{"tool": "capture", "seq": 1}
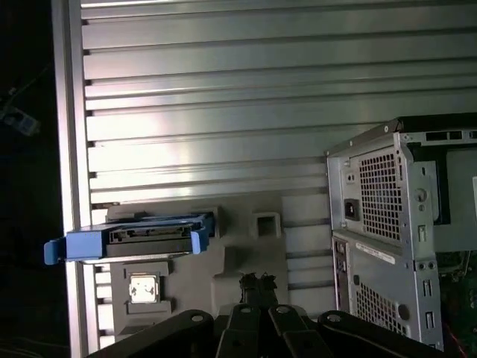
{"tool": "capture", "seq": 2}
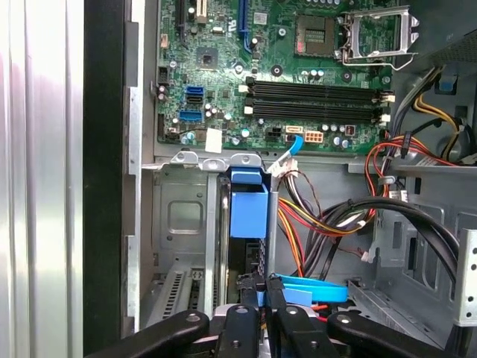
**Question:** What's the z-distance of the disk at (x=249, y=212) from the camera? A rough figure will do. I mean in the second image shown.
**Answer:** 17 centimetres.

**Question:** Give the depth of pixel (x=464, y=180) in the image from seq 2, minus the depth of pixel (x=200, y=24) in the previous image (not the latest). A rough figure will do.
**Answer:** -17 centimetres.

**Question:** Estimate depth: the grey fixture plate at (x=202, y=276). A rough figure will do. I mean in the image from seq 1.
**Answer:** 36 centimetres.

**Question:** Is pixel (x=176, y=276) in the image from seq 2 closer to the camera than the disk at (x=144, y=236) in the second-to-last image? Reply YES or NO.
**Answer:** NO.

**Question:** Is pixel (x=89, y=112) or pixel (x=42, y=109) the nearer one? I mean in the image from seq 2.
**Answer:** Pixel (x=89, y=112).

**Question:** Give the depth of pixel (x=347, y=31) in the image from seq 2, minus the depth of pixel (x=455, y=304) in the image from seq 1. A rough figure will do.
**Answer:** -6 centimetres.

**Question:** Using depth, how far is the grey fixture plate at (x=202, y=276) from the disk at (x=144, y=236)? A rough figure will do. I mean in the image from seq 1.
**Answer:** 16 centimetres.

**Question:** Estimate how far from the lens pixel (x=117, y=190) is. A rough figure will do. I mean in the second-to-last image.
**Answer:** 37 centimetres.

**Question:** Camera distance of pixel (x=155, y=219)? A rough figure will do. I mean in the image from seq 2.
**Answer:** 32 centimetres.

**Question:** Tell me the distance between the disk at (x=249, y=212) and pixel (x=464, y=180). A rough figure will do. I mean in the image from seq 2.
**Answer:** 17 centimetres.

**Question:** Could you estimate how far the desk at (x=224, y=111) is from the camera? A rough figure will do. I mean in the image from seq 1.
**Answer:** 38 centimetres.

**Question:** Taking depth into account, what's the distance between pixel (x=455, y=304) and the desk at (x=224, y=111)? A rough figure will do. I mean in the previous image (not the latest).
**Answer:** 37 centimetres.

